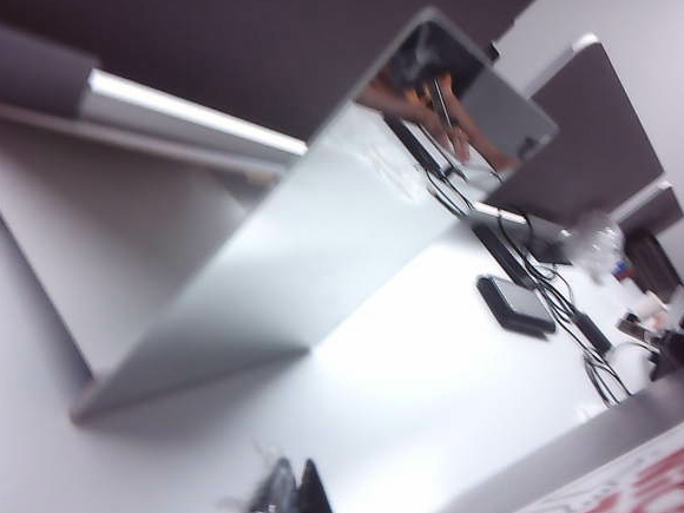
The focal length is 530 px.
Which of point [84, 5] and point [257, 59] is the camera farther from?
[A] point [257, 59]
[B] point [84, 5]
[A] point [257, 59]

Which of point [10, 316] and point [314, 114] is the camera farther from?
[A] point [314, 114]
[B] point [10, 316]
[A] point [314, 114]

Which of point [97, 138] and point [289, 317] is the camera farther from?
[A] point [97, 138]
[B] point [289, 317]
[A] point [97, 138]

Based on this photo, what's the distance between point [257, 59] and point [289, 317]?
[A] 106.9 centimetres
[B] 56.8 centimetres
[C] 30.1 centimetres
[C] 30.1 centimetres

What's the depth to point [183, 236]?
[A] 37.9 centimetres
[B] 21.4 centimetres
[A] 37.9 centimetres

